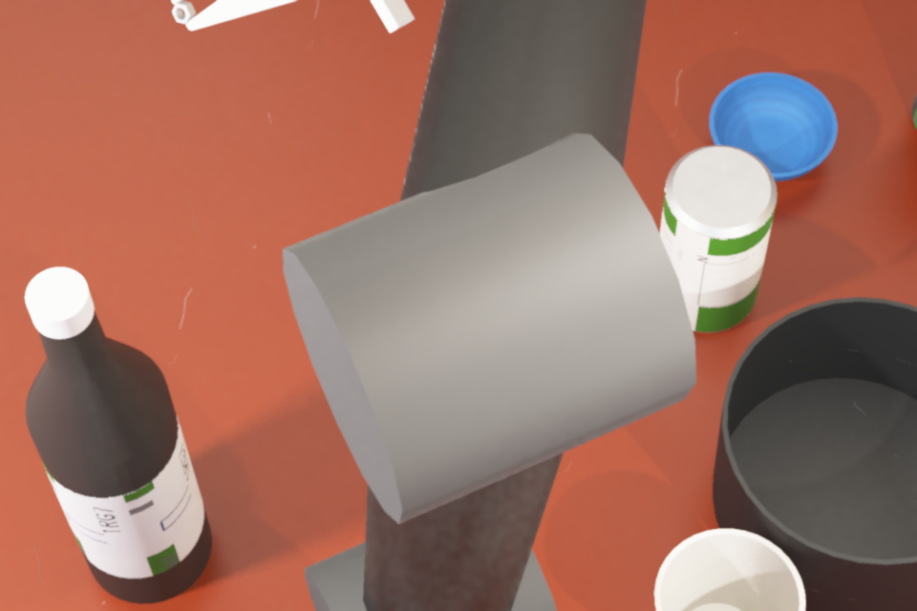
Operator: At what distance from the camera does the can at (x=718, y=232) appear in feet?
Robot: About 4.0 feet from the camera.
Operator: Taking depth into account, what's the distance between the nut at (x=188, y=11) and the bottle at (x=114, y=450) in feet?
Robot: Somewhere around 0.8 feet.
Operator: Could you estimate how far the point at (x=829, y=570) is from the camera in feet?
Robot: It's about 3.8 feet away.
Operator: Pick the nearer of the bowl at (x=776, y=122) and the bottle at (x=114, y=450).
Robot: The bottle is closest.
